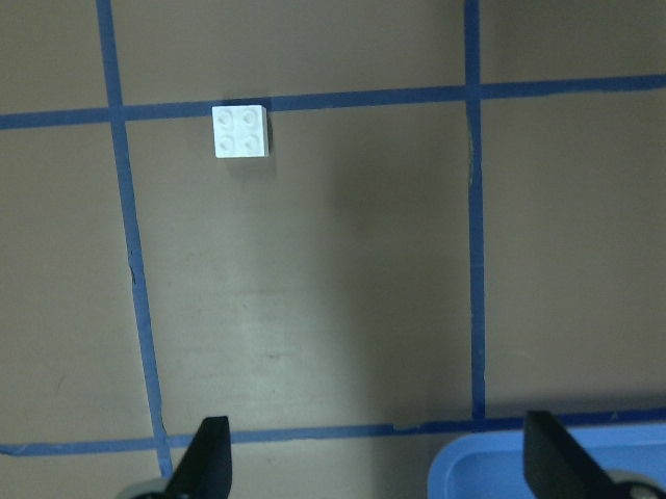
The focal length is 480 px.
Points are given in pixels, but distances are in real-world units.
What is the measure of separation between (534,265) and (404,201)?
0.105m

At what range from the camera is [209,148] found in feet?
1.092

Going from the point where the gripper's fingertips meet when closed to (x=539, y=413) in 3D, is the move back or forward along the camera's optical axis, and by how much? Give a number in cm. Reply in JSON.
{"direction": "back", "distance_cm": 2.1}

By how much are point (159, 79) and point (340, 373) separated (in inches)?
9.58

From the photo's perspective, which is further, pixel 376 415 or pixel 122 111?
pixel 376 415

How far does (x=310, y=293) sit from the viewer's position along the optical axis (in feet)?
1.147

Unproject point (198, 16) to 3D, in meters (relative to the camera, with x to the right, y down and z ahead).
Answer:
(-0.091, -0.156, 0.319)

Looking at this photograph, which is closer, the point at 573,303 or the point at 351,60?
the point at 351,60

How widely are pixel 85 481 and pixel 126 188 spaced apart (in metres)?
0.232

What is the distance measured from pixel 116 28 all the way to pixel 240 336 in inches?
8.95

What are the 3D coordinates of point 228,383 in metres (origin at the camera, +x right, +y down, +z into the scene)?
(-0.080, 0.099, 0.361)

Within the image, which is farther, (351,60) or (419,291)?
(419,291)

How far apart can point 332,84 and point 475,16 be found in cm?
10.4

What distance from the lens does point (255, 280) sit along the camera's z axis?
1.142 ft

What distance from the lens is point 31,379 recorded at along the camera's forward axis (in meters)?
0.362

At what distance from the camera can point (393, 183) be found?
33.7 cm

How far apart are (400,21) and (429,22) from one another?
1.9 cm

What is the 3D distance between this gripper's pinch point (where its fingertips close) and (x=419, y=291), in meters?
0.197

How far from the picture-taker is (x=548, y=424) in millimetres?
133

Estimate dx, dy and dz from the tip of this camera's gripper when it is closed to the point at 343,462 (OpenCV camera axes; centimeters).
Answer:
(-0.6, 10.5, 21.1)

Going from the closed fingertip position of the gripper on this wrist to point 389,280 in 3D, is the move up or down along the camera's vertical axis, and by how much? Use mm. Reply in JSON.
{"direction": "up", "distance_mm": 37}

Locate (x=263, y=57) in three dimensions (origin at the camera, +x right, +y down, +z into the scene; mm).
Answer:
(-48, -130, 324)

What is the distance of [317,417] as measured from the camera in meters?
0.365

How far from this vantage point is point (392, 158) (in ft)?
1.095

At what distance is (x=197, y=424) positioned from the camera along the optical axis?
367 millimetres
